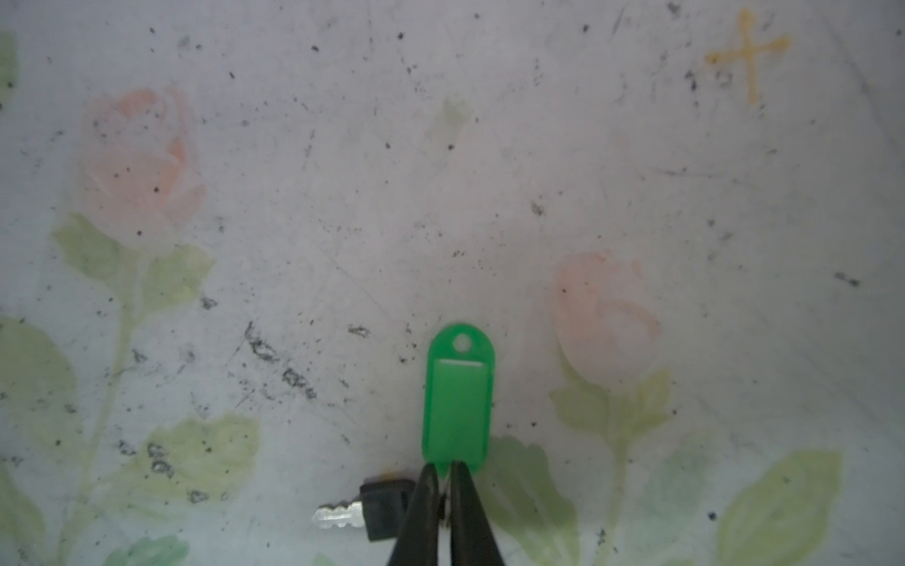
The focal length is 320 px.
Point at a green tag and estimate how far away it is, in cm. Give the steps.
Location: (460, 356)
Endpoints: (425, 397), (491, 402)
Apparent span = sqrt((491 - 425)^2 + (402 - 397)^2) = 66 px
Real span ≈ 2.2 cm
Depth = focal length * real span / apparent span = 320 * 2.2 / 66 = 10.7 cm
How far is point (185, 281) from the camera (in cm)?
10.5
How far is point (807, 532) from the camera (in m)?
0.105
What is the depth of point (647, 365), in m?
0.103
